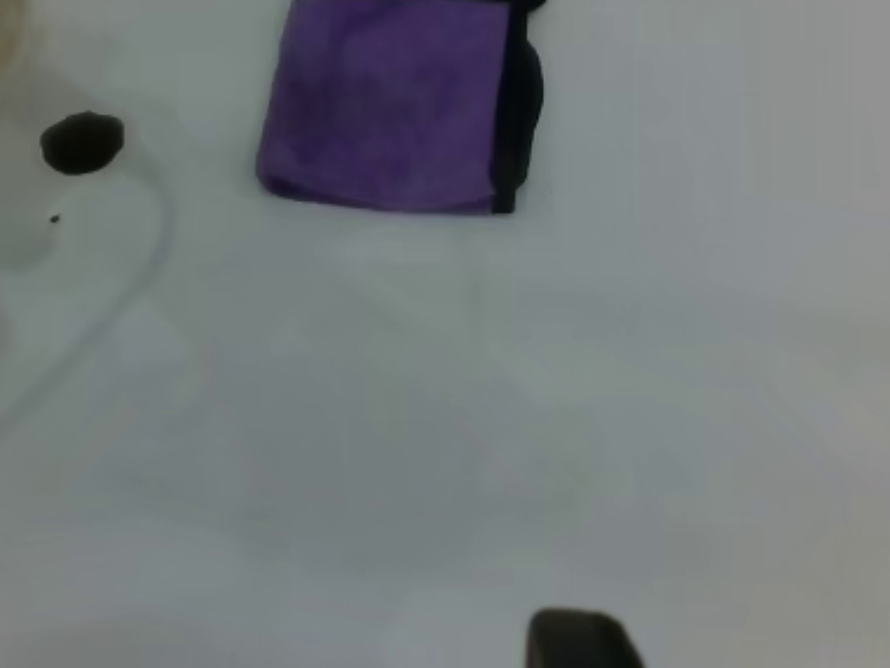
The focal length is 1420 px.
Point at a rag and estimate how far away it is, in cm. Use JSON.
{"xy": [396, 97], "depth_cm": 59.8}
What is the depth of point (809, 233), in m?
0.56
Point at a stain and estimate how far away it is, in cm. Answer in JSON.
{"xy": [85, 146], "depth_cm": 60.8}
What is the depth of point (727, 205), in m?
0.57
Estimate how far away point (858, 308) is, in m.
0.54
